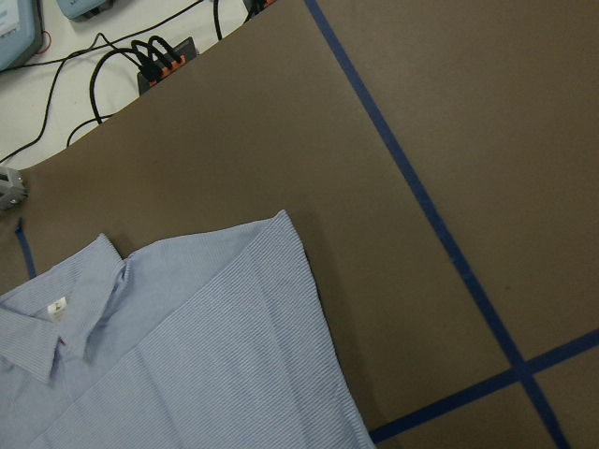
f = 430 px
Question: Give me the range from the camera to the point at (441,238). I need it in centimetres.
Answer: Close to 35 cm.

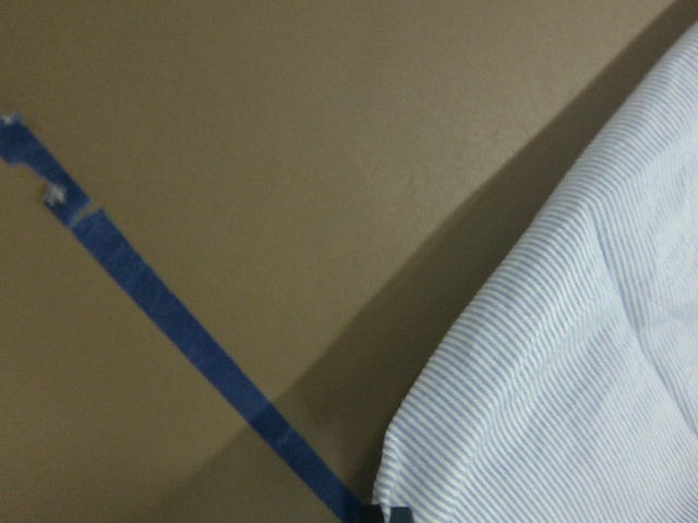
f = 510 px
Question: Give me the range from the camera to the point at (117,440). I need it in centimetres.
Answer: Close to 16 cm.

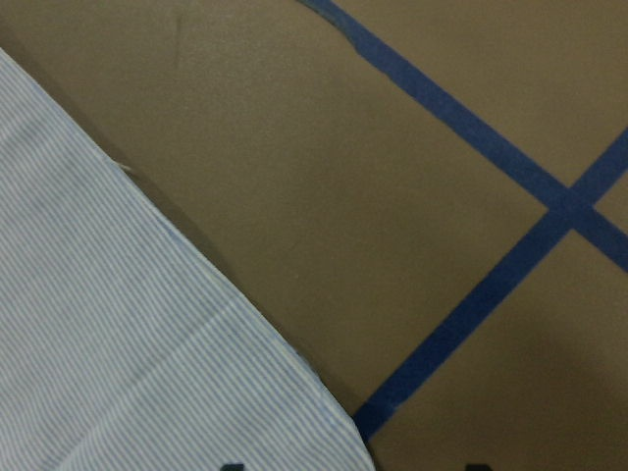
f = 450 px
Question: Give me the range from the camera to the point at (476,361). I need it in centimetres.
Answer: Close to 16 cm.

